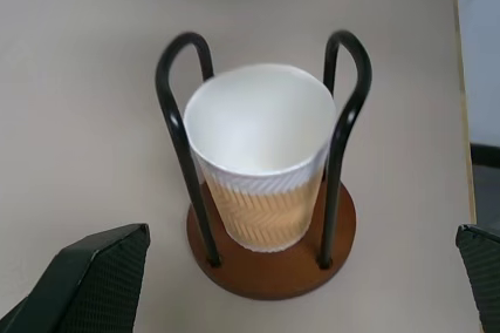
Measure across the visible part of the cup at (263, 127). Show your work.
True size ≈ 9.6 cm
Opposite edges: (239, 68), (307, 230)
Size in the image = √((307 - 239)² + (230 - 68)²) = 176 px
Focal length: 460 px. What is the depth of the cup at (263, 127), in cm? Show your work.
Depth = focal length · true size / size in the image = 460 · 9.6 / 176 = 25.1 cm
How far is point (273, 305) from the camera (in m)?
0.262
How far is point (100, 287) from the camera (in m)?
0.075
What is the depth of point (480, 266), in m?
0.095
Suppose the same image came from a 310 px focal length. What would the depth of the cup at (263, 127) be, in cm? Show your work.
Depth = focal length · true size / size in the image = 310 · 9.6 / 176 = 16.9 cm
